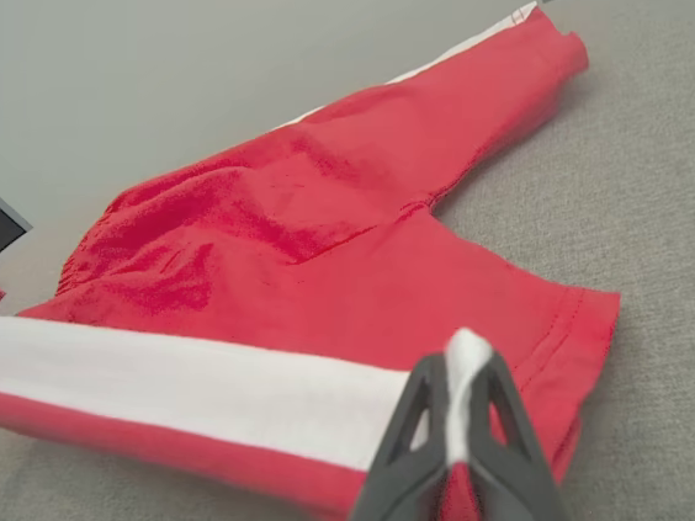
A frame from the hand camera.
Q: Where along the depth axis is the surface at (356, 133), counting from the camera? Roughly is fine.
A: The depth is 13 in.
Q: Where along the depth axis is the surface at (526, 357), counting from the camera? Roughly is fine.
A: The depth is 7 in.
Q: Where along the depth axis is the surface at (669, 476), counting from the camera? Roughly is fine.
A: The depth is 6 in.
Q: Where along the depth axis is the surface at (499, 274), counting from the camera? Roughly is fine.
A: The depth is 9 in.
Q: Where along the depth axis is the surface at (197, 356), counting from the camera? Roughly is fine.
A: The depth is 7 in.
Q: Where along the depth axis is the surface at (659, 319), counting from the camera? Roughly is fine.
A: The depth is 7 in.
